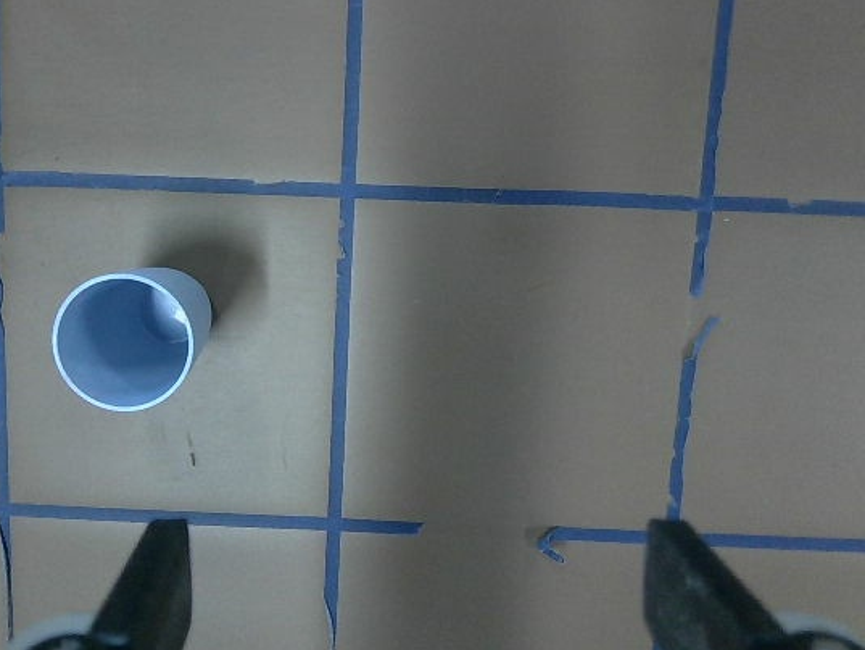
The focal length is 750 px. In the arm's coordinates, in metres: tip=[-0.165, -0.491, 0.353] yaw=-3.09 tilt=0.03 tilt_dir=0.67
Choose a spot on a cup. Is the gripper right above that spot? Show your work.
Cup: at (129, 329)
Going straight down, the gripper lands at: (384, 288)
Error right in the picture ≈ -0.176 m
Error up in the picture ≈ -0.026 m
Picture right, in the arm's axes = (cos(yaw), sin(yaw)) = (cos(-3.09), sin(-3.09)) = (-0.999, -0.052)
Picture up, in the arm's axes = (-sin(yaw), cos(yaw)) = (0.052, -0.999)
Move = error right × picture right + error up × picture up = -0.176 × (-0.999, -0.052) + (-0.026) × (0.052, -0.999) = (0.174, 0.035) m
Target = tip + move = (-0.165, -0.491) + (0.174, 0.035) = (0.009, -0.456) m
Distance to move = √(0.174² + 0.035²) = 0.177 m
Lined up (within 0.02 m)? 0.177 ≥ 0.02, so no
